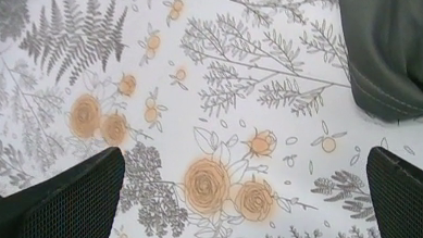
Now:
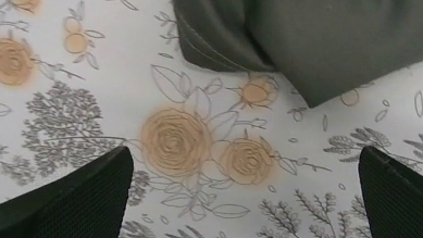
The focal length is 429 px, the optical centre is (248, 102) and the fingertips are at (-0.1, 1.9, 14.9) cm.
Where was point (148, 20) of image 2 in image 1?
[193, 95]
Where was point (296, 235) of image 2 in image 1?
out of view
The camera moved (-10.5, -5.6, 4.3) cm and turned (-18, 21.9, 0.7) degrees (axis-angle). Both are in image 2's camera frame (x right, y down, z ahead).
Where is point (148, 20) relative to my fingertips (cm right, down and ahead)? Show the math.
In image 1: (193, 95)
Lens distortion: small
Without the rotation = (193, 95) rotated by (18, -21.9, -0.7) degrees = (-4, -56)
Parallax in x = -4 − 148 = -152 px
Pixels from centre = -4 − 248 = -252 px
Depth = (focal length × move right − pixels from centre × move ahead) ÷ parallax = (429 × (-10.5) − (-252) × 4.3) ÷ (-152) = (-4504.5 − (-1083.6)) ÷ (-152) = -3420.9 ÷ (-152) = 22.5 cm
Right of the camera = (x − centre x) × depth ÷ focal length = (148 − 248) × 22.5 ÷ 429 = -5.2 cm
Down from the camera = (y − centre y) × depth ÷ focal length = (20 − 102) × 22.5 ÷ 429 = -4.3 cm
Offset = (right, down, depth) − fingertips = (-5.2, -4.3, 22.5) − (-0.1, 1.9, 14.9) = (-5.1, -6.2, 7.6) cm
Between the fingers? no
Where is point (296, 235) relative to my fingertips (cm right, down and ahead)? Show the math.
In image 1: out of view, so can't triangulate
Estimated depth ≈ 23.6 cm
Right of the camera = (x − centre x) × depth ÷ focal length = (296 − 248) × 23.6 ÷ 429 = 2.6 cm
Down from the camera = (y − centre y) × depth ÷ focal length = (235 − 102) × 23.6 ÷ 429 = 7.3 cm
Offset = (right, down, depth) − fingertips = (2.6, 7.3, 23.6) − (-0.1, 1.9, 14.9) = (2.7, 5.4, 8.7) cm
Between the fingers? no
